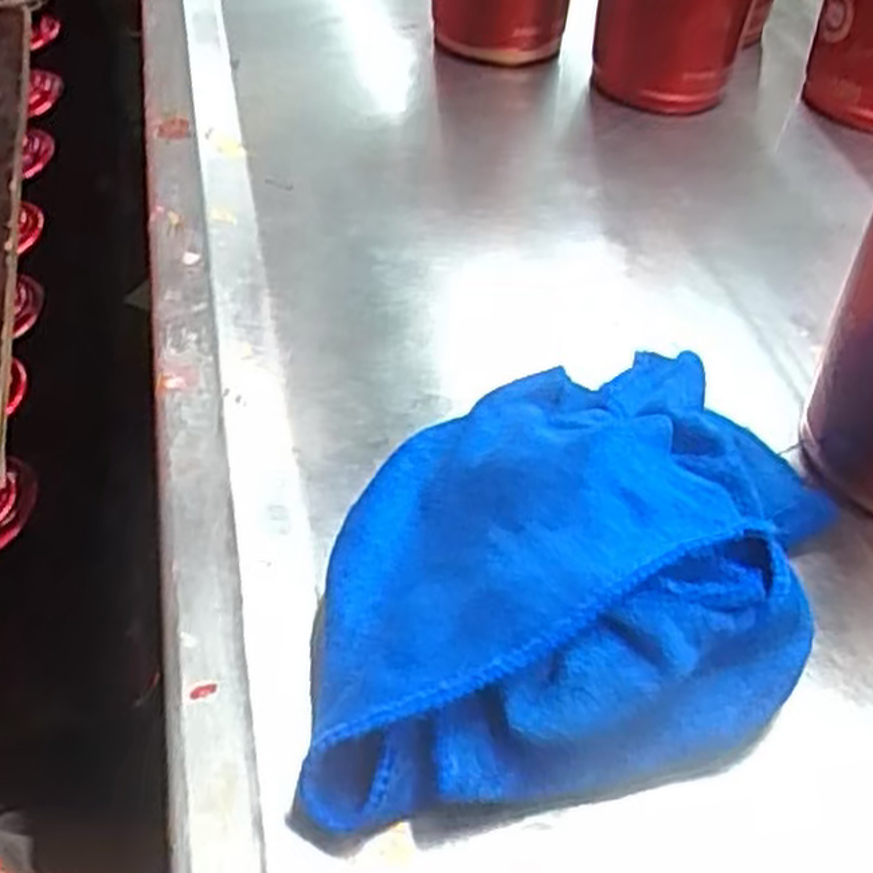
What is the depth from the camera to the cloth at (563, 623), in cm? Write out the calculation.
Opposite edges: (316, 620), (813, 620)
Physical size across the view ≈ 14.9 cm
Apparent size = 813 − 316 = 497 px
Focal length ≈ 990 px
Distance from the camera = focal length × physical size ÷ apparent size = 990 × 14.9 ÷ 497 = 29.7 cm
